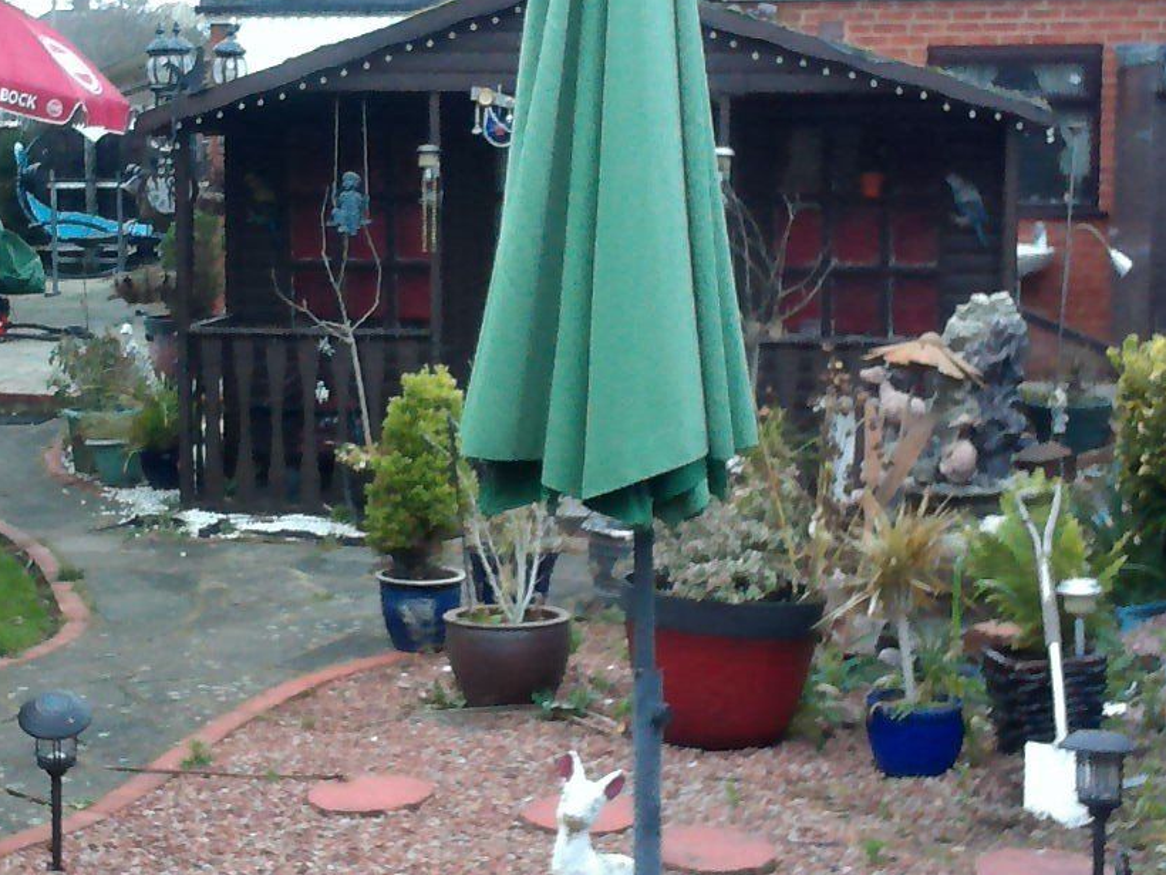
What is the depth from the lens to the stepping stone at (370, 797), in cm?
632.4
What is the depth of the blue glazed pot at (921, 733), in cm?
626.6
